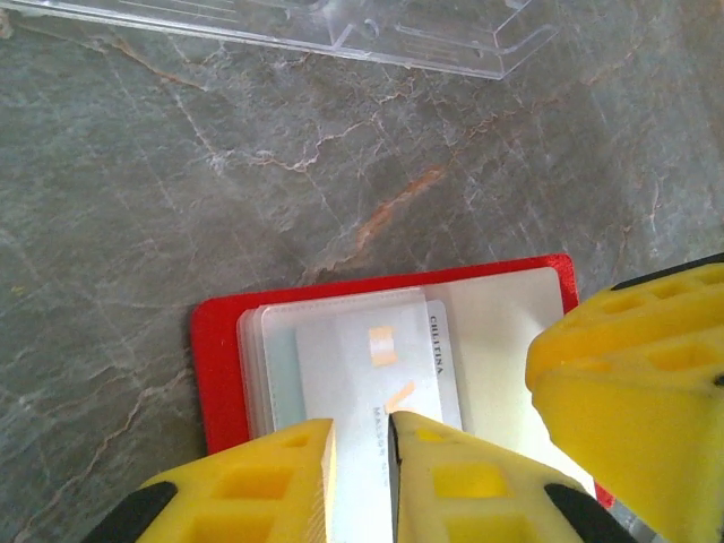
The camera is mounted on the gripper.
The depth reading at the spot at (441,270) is 16.1 centimeters.
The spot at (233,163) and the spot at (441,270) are 8.1 centimeters apart.
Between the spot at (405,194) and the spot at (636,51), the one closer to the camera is the spot at (405,194).
